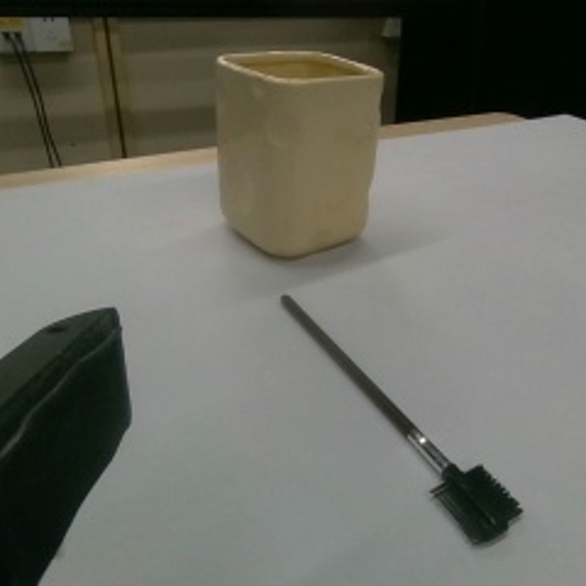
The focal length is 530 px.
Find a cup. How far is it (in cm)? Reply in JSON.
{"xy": [296, 96], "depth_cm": 27.4}
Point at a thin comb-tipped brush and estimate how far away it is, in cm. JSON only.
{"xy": [479, 504], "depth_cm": 19.0}
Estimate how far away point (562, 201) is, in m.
0.447
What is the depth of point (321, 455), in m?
0.209
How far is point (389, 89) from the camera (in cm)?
189.4
